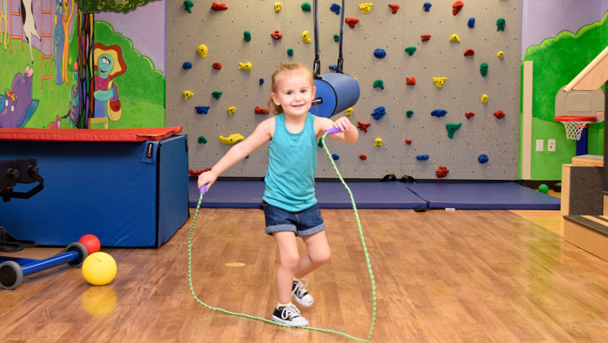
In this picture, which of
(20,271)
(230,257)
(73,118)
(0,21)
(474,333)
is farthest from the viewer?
(73,118)

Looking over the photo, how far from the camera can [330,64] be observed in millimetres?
7330

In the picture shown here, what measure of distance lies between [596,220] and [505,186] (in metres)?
2.74

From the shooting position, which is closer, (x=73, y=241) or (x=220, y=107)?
(x=73, y=241)

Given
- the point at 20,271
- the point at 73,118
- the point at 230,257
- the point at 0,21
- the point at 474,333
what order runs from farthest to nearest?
the point at 73,118 → the point at 0,21 → the point at 230,257 → the point at 20,271 → the point at 474,333

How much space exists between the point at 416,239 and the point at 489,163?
10.5ft

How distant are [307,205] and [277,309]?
0.41 m

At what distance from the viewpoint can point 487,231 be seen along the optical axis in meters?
4.75

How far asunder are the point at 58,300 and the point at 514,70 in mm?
5608

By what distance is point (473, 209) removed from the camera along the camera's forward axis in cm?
577

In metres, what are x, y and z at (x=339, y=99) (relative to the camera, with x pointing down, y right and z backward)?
(-0.30, 0.15, -3.04)

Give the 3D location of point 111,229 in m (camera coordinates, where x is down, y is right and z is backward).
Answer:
(0.32, -1.08, -4.00)

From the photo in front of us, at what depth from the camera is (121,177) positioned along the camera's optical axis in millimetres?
3970

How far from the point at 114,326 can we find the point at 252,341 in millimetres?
531

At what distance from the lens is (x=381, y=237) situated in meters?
4.54

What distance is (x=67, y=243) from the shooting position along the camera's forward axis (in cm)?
395

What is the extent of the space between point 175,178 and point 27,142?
910 mm

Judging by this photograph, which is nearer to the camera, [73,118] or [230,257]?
[230,257]

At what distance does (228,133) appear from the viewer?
7.35 metres

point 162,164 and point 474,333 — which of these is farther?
point 162,164

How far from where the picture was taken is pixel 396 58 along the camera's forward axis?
24.0ft

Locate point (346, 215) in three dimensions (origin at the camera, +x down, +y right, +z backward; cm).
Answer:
(33, 32, -543)

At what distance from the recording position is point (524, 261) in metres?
3.84
